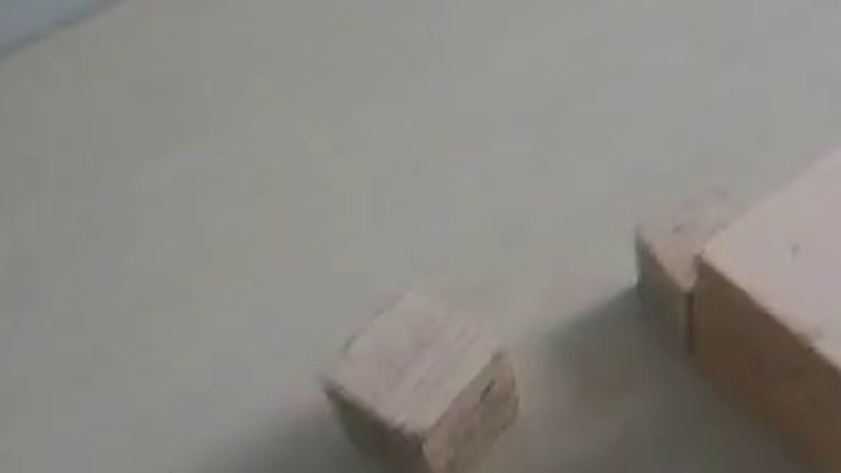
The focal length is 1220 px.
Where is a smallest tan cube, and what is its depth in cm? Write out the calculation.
Position in the image: (421, 389)
Opposite edges: (372, 454), (478, 321)
Size in pixels = √((478 − 372)² + (454 − 321)²) = 170 px
Actual size ≈ 6.5 cm
Depth = focal length × actual size / size in pixels = 1220 × 6.5 / 170 = 46.6 cm
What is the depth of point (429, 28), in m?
0.597
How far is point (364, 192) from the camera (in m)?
0.547
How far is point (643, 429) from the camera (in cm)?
46.9
